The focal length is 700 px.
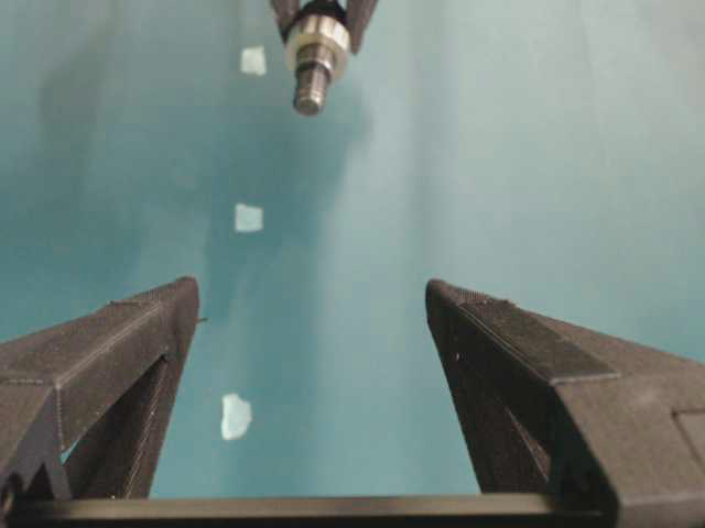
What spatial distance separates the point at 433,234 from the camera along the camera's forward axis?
0.33 meters

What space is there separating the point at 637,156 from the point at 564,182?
0.05m

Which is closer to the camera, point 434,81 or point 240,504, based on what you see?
point 240,504

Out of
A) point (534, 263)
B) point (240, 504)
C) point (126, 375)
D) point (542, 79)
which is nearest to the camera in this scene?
point (240, 504)

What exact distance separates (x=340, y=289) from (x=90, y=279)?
107mm

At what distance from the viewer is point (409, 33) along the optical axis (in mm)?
377

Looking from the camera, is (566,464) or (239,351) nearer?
(566,464)

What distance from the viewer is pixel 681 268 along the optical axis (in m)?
0.34

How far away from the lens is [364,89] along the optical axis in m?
0.36

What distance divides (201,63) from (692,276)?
26.3cm

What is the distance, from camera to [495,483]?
0.410 ft

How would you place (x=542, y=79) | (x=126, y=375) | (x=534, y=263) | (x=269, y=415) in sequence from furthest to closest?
(x=542, y=79) > (x=534, y=263) > (x=269, y=415) > (x=126, y=375)

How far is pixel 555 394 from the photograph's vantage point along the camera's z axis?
0.08 meters

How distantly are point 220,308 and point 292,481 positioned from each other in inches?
3.05

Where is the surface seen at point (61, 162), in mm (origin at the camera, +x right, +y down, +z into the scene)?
(-126, -44, 317)

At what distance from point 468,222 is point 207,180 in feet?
0.41

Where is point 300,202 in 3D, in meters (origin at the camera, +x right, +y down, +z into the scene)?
(-0.018, -0.026, 0.325)

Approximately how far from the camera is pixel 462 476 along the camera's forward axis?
0.929 feet

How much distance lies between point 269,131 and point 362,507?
0.931 ft

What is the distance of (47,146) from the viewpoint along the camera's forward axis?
0.32 m

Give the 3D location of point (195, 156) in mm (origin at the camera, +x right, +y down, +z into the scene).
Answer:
(-67, -48, 327)

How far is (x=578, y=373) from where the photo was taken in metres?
0.09
